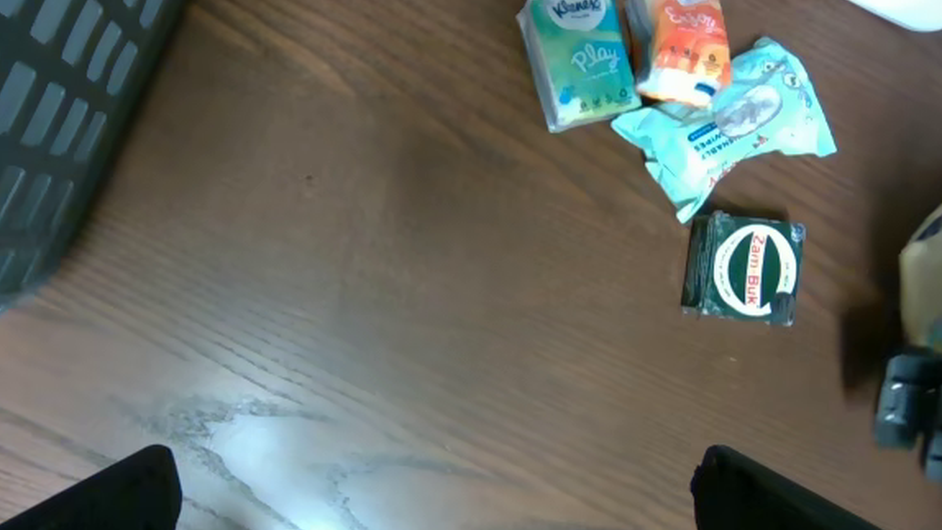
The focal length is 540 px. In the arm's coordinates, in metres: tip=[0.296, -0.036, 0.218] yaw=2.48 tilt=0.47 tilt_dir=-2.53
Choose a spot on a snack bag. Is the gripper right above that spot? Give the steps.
Snack bag: pixel (678, 28)
Spot straight below the gripper: (375, 341)
Error right in the picture ≈ 0.160 m
Error up in the picture ≈ 0.175 m
Picture right, in the arm's axes = (cos(yaw), sin(yaw)) = (cos(2.48), sin(2.48)) = (-0.789, 0.614)
Picture up, in the arm's axes = (-sin(yaw), cos(yaw)) = (-0.614, -0.789)
Move = error right · picture right + error up · picture up = 0.160 · (-0.789, 0.614) + 0.175 · (-0.614, -0.789) = (-0.234, -0.040) m
New position = tip + move = (0.296, -0.036) + (-0.234, -0.040) = (0.062, -0.076) m
Distance to move = √((-0.234)² + (-0.040)²) = 0.237 m
Lined up (within 0.02 m)? 0.237 ≥ 0.02, so no
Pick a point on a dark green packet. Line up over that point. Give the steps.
Dark green packet: pixel (744, 253)
Spot straight below the gripper: (375, 341)
Error right in the picture ≈ 0.221 m
Error up in the picture ≈ 0.055 m
Picture right, in the arm's axes = (cos(yaw), sin(yaw)) = (cos(2.48), sin(2.48)) = (-0.789, 0.614)
Picture up, in the arm's axes = (-sin(yaw), cos(yaw)) = (-0.614, -0.789)
Move = error right · picture right + error up · picture up = 0.221 · (-0.789, 0.614) + 0.055 · (-0.614, -0.789) = (-0.208, 0.092) m
New position = tip + move = (0.296, -0.036) + (-0.208, 0.092) = (0.088, 0.056) m
Distance to move = √((-0.208)² + 0.092²) = 0.227 m
Lined up to begin with (within 0.02 m)? 0.227 ≥ 0.02, so no
